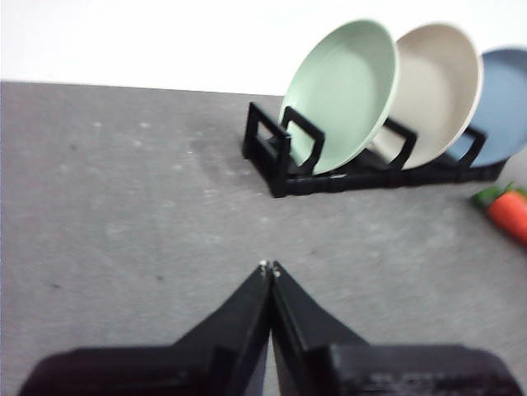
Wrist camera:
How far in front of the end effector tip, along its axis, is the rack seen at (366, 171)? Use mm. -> around 395 mm
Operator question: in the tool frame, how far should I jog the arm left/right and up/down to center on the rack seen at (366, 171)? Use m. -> right by 0.138 m and down by 0.077 m
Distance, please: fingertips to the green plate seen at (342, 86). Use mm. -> around 414 mm
